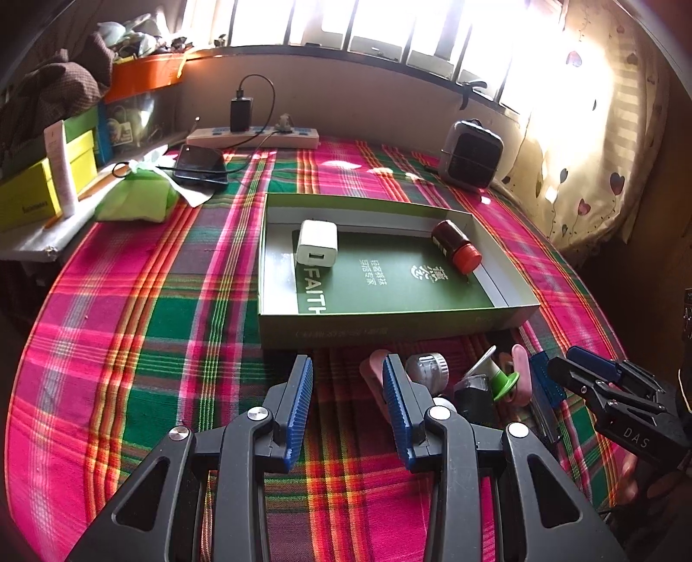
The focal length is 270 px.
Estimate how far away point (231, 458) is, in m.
0.057
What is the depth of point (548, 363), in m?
0.150
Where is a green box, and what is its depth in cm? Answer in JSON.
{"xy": [315, 320], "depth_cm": 14.8}
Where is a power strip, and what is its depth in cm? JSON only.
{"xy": [219, 137], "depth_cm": 38.5}
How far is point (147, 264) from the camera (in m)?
0.191
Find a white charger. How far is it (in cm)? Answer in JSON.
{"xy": [318, 247], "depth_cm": 21.1}
